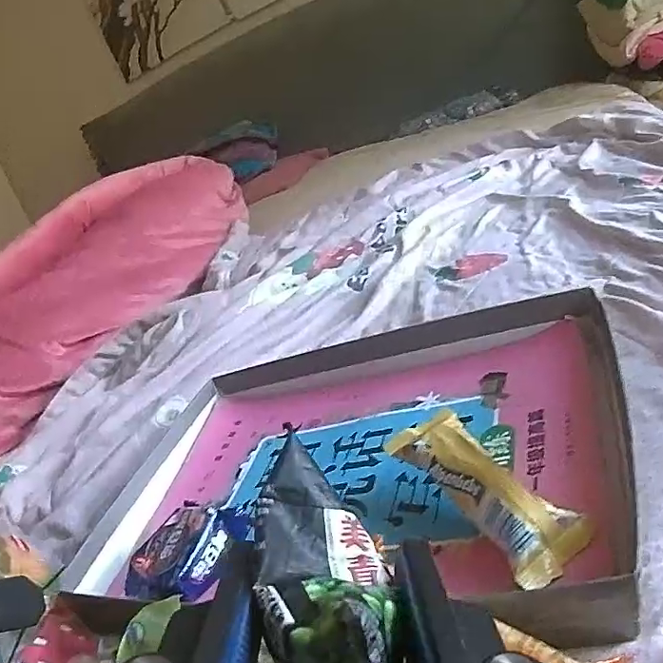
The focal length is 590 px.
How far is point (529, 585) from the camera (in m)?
0.21
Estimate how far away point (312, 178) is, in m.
1.70
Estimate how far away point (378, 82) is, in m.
1.90
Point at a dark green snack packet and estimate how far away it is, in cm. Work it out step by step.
Position in the image: (326, 594)
Opposite edges: (264, 626), (396, 598)
Size in the image = √((396 - 264)² + (626 - 598)²) = 135 px
Actual size ≈ 2.4 cm
Distance from the camera = focal length · actual size / size in the image = 590 · 2.4 / 135 = 10.5 cm
